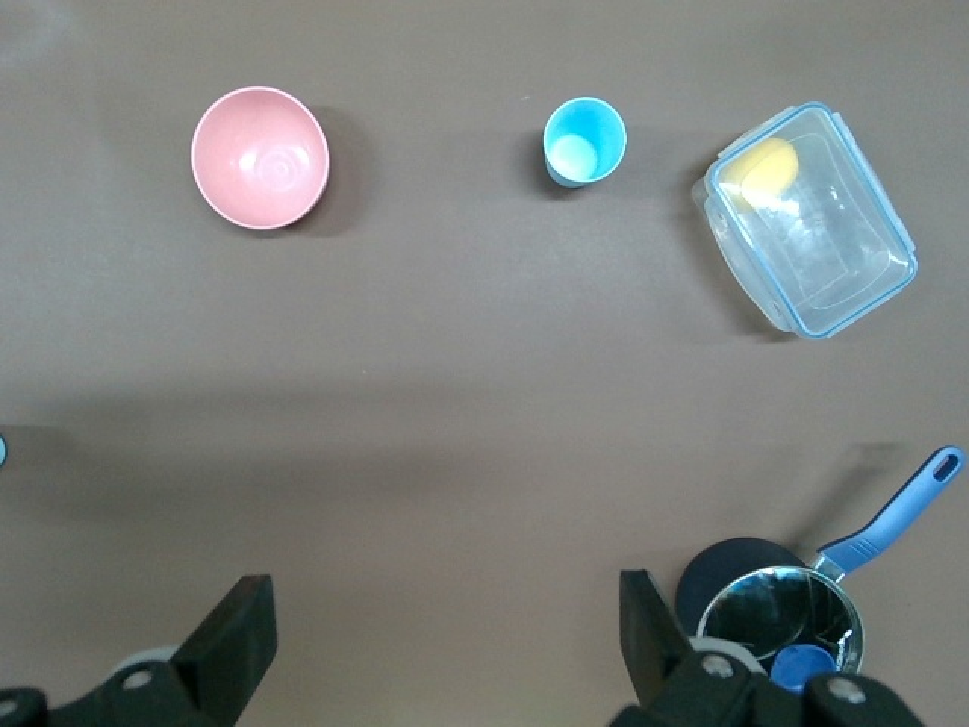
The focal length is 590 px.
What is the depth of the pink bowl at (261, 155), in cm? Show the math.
Physical size ~ 13.6 cm
Edges: (212, 206), (308, 109)
Size in the image = sqrt((308 - 212)**2 + (206 - 109)**2) = 136 px
Depth = focal length * physical size / size in the image = 590 * 13.6 / 136 = 59.0 cm
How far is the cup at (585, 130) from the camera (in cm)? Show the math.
Physical size ~ 8.7 cm
Edges: (585, 97), (585, 185)
Size in the image = 185 - 97 = 88 px
Depth = focal length * physical size / size in the image = 590 * 8.7 / 88 = 58.3 cm
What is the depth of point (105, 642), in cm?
67.9
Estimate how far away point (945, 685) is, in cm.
67.3
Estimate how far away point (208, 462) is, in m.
0.653
